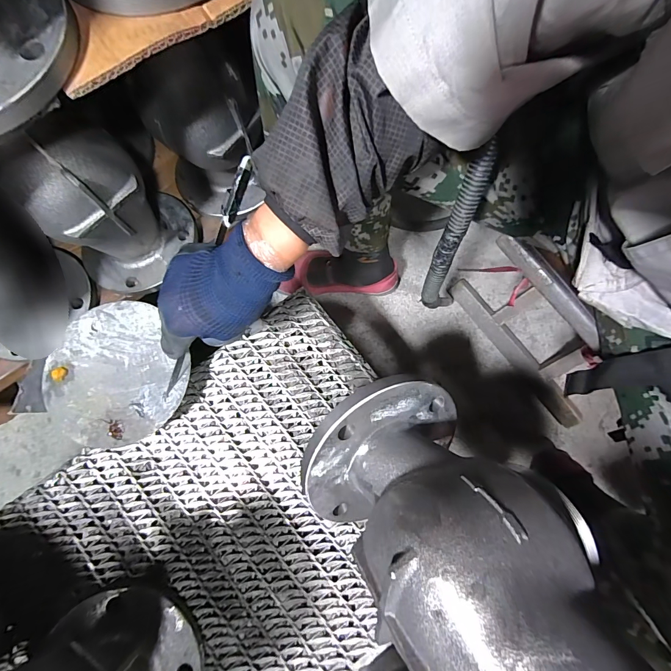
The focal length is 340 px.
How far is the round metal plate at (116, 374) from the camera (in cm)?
39.3
